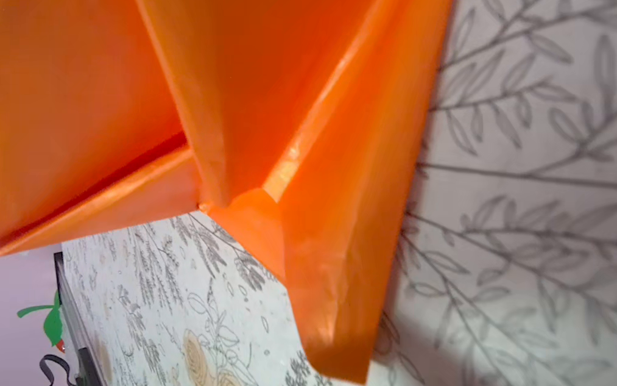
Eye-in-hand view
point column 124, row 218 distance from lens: 5 inches.
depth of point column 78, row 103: 3 inches.
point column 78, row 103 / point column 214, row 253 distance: 4 inches.
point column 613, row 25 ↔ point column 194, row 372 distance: 8 inches.
